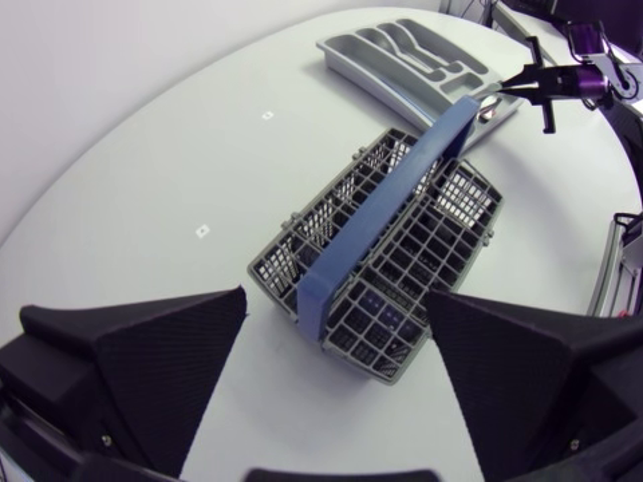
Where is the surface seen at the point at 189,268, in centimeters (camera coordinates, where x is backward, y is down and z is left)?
(-37.5, 3.8, 17.5)

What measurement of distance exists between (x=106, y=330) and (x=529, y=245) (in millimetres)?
477

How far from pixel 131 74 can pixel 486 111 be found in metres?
0.72

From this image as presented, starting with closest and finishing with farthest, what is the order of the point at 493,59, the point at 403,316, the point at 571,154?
the point at 403,316
the point at 571,154
the point at 493,59

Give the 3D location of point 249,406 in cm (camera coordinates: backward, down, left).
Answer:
(-30.2, 18.8, 8.3)

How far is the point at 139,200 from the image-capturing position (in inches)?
16.68

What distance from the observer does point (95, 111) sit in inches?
17.94

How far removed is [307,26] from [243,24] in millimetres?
178

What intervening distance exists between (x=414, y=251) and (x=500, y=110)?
1.506 ft

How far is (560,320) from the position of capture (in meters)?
0.05

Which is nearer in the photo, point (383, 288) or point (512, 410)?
point (512, 410)

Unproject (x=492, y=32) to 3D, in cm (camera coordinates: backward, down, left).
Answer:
(-67.8, -65.2, -53.3)

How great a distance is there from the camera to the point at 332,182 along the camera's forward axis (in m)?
0.28

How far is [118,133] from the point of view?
497mm

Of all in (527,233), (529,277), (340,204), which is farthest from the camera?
(527,233)

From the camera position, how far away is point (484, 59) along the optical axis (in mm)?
591

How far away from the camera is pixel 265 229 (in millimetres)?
397

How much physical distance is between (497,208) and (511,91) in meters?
0.28

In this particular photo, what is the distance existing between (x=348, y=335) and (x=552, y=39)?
1322mm

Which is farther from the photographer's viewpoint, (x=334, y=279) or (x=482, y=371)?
(x=334, y=279)

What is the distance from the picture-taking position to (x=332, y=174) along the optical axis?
432mm

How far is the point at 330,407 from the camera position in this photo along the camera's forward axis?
0.985ft

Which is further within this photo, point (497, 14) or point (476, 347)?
point (497, 14)
